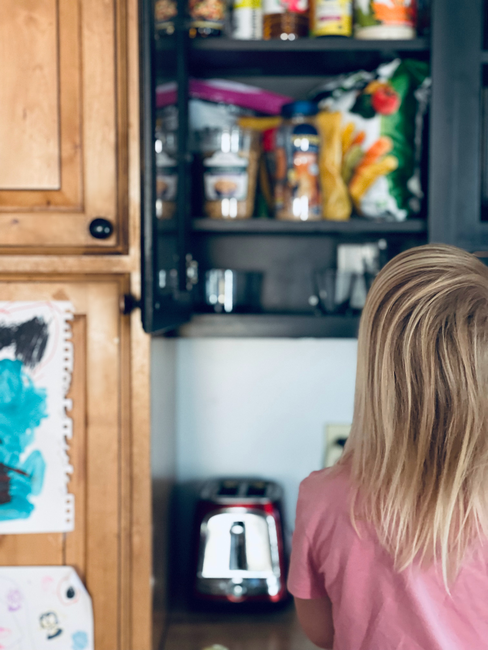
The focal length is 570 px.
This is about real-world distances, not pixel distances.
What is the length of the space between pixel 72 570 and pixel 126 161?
738 mm

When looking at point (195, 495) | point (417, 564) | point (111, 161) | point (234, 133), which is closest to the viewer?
point (417, 564)

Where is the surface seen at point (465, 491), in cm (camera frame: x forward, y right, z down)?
(77, 30, 22)

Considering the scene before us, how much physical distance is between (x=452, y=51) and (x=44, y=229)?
878 mm

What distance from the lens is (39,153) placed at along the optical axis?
102 cm

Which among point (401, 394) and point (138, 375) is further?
point (138, 375)

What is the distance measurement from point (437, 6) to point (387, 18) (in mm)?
99

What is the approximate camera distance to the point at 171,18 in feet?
3.75

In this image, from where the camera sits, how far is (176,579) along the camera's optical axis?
1.47 metres

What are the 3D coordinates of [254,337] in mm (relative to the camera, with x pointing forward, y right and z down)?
(1314, 24, 29)

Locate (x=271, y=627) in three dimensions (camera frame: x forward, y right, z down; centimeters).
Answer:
(128, 6, 68)

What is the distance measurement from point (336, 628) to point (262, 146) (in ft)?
3.23

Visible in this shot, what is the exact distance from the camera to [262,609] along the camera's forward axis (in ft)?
4.32

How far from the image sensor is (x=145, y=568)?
3.41 ft

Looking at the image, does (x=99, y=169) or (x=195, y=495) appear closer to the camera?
(x=99, y=169)

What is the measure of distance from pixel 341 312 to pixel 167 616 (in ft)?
2.61

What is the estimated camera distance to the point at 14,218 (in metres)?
1.03

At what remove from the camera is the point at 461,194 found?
1.17 meters

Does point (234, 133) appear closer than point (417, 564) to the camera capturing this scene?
No

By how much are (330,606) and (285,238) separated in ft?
2.83

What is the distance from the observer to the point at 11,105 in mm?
1017

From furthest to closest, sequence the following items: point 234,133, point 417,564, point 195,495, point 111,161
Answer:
point 195,495, point 234,133, point 111,161, point 417,564

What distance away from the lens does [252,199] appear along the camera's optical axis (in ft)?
4.21
